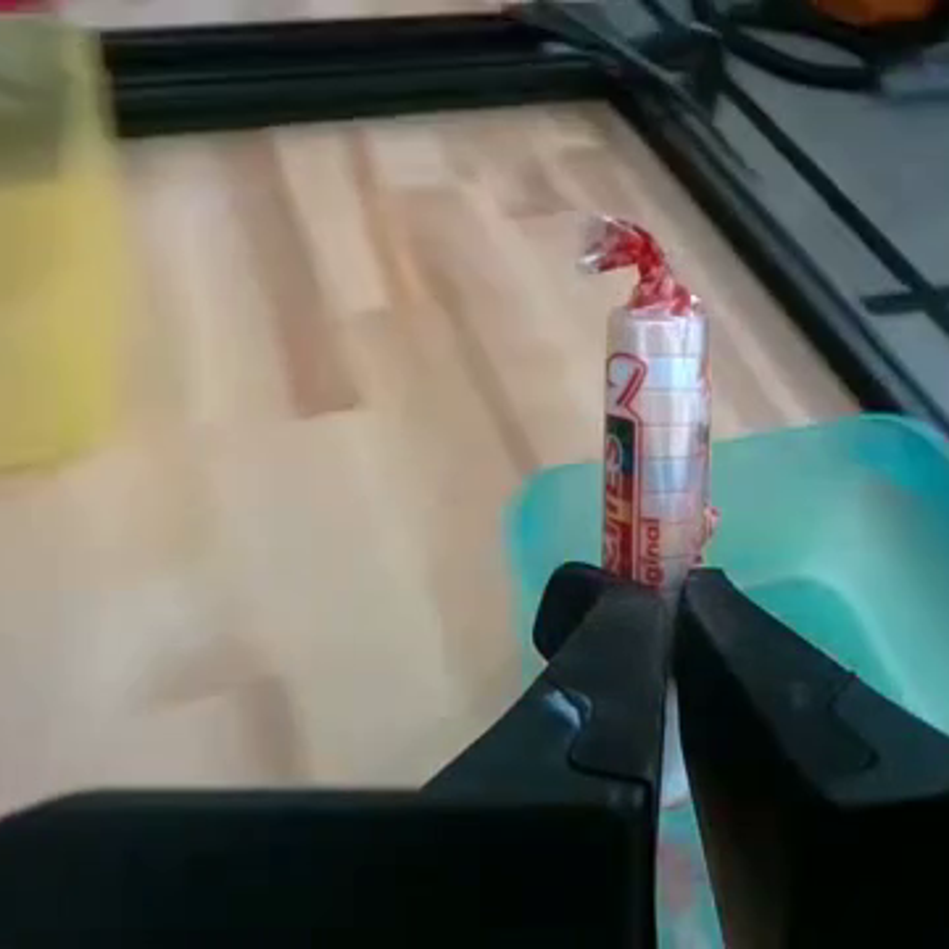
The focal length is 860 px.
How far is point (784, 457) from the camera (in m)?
0.24
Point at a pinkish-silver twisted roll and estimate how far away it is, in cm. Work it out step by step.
Pixel: (657, 425)
Opposite edges: (605, 405), (708, 398)
Size in the image = √((708 - 605)² + (405 - 398)²) = 103 px
Actual size ≈ 1.3 cm
Distance = focal length · actual size / size in the image = 860 · 1.3 / 103 = 10.9 cm
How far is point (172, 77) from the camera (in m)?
0.41
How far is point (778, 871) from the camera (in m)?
0.07
